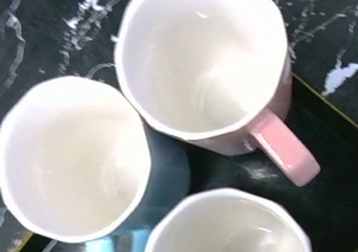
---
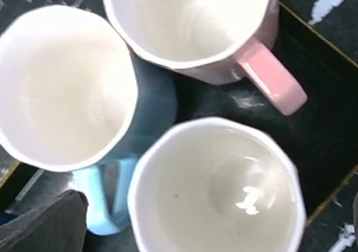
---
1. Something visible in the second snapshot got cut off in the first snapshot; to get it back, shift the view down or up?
Down.
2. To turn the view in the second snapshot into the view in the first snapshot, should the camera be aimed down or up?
Up.
